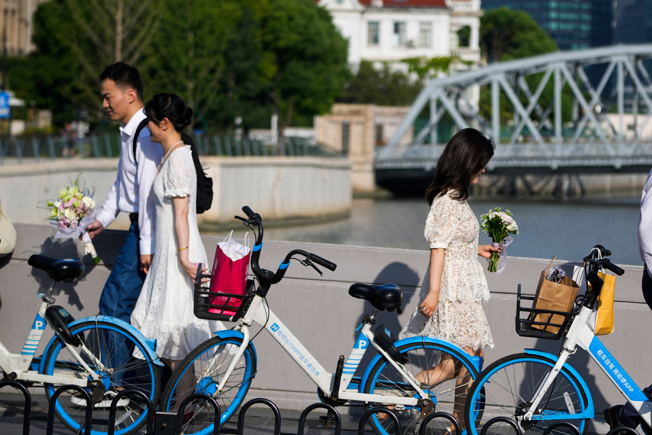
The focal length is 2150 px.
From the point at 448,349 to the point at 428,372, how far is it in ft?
0.72

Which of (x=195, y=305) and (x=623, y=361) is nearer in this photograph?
(x=195, y=305)

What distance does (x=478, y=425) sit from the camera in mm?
10450

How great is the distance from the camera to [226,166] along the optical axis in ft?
237

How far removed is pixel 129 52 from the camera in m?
78.9

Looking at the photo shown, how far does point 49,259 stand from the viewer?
1094 centimetres

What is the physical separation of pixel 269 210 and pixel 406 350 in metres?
68.7

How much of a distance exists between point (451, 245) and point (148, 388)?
5.98 feet

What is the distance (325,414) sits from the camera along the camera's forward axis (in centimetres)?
1133

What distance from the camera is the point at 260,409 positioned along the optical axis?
12.1m

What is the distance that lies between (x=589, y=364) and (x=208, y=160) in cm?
5847

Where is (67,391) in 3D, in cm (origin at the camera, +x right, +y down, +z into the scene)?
(-138, 92, 1149)

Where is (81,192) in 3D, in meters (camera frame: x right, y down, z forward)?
(-1.36, -0.14, 11.97)

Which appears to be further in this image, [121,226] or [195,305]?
[121,226]

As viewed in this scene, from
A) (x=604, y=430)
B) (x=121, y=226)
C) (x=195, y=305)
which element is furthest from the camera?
(x=121, y=226)

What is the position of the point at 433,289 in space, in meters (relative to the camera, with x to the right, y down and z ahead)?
(0.51, 0.35, 10.28)

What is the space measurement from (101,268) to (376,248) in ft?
5.59

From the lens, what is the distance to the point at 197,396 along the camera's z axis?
972 cm

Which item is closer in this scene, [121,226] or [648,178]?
[648,178]

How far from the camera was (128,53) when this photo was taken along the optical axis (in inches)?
3124

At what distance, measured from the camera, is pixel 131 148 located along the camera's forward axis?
38.0ft

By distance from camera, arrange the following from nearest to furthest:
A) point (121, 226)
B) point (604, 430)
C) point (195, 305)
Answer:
point (195, 305) → point (604, 430) → point (121, 226)

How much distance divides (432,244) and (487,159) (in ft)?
1.73
